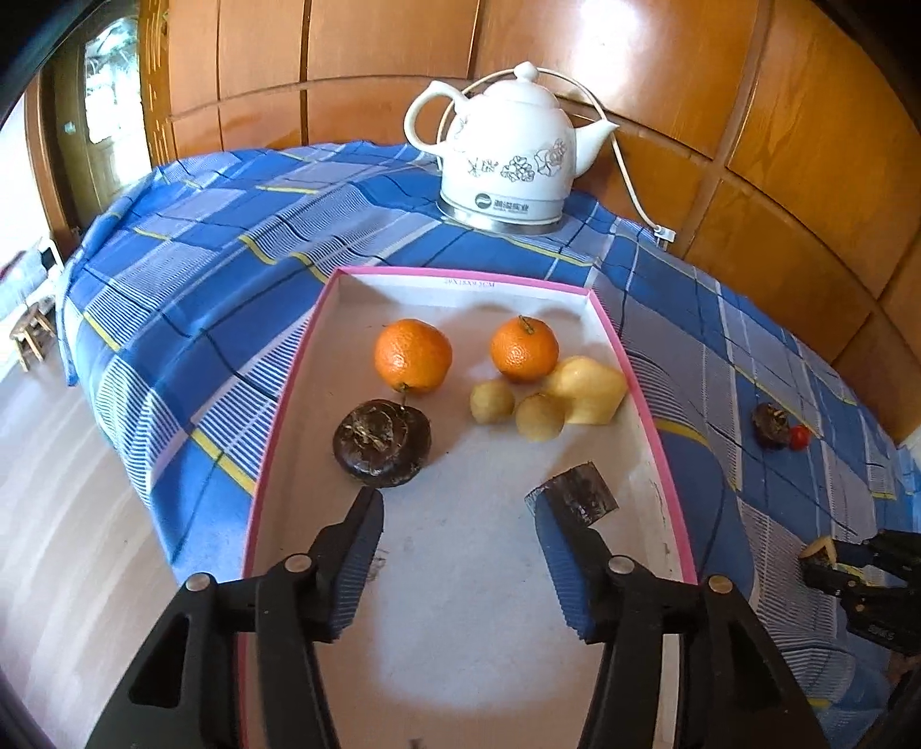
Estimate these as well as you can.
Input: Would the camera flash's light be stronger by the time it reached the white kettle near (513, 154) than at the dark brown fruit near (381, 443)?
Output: no
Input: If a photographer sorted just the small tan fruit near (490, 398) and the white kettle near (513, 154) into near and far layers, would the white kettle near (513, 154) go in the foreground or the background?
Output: the background
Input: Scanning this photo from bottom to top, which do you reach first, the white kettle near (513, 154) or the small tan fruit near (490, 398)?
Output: the small tan fruit
